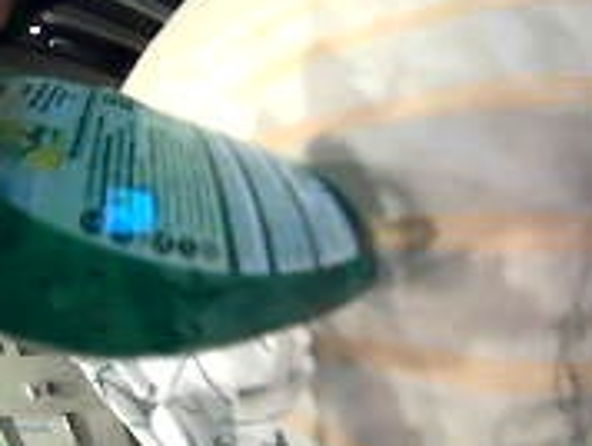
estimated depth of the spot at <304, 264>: 8.8 centimetres
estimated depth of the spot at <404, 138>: 13.2 centimetres
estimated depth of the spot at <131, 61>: 137.7 centimetres
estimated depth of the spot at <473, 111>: 10.9 centimetres
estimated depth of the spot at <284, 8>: 21.0 centimetres
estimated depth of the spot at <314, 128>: 17.0 centimetres
